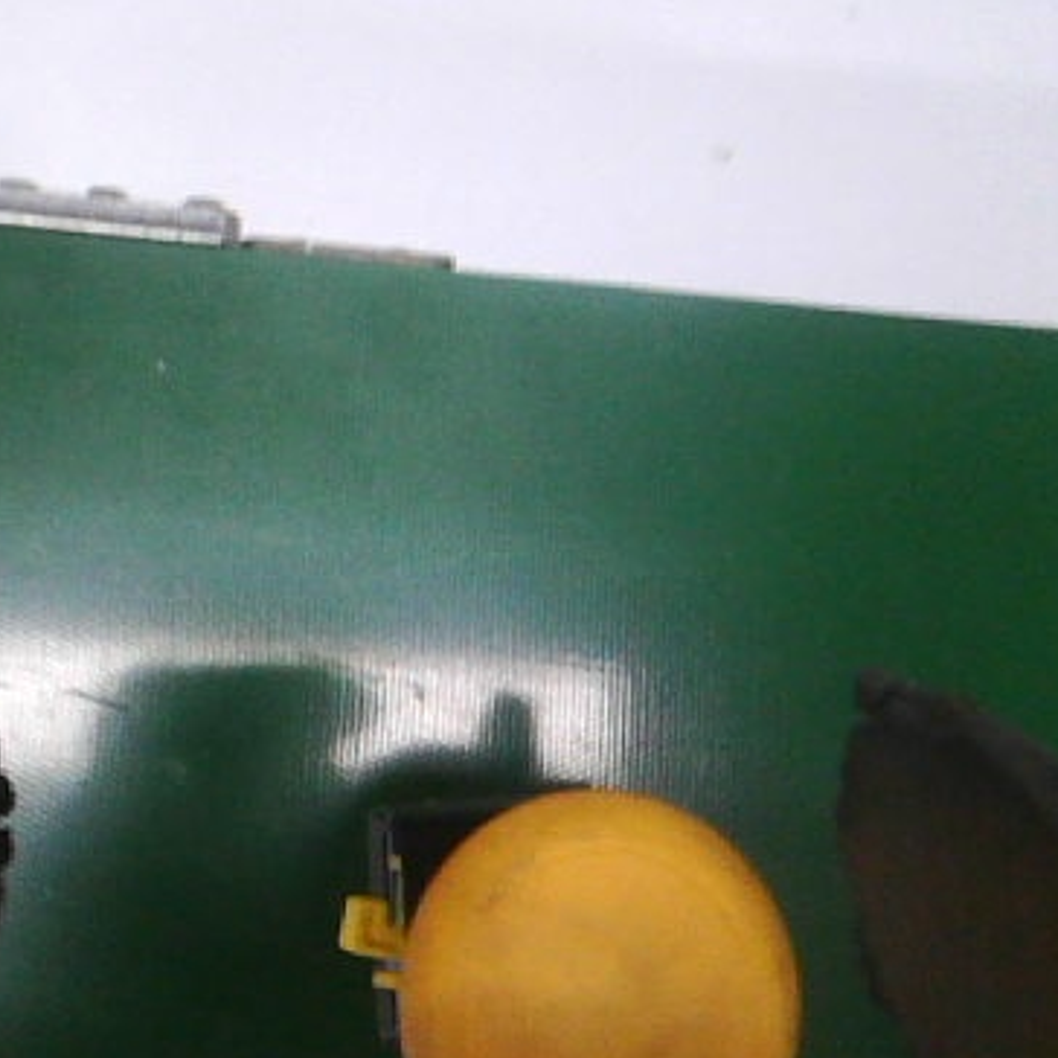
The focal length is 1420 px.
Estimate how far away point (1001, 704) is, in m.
0.216
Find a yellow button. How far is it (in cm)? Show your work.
Pixel: (603, 978)
Edge pixels: (402, 1005), (797, 1005)
Size in pixels = 797 − 402 = 395 px
True size ≈ 3.8 cm
Depth = focal length × true size ÷ size in pixels = 1420 × 3.8 ÷ 395 = 13.7 cm
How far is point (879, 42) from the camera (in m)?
0.305
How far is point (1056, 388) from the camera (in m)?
0.224
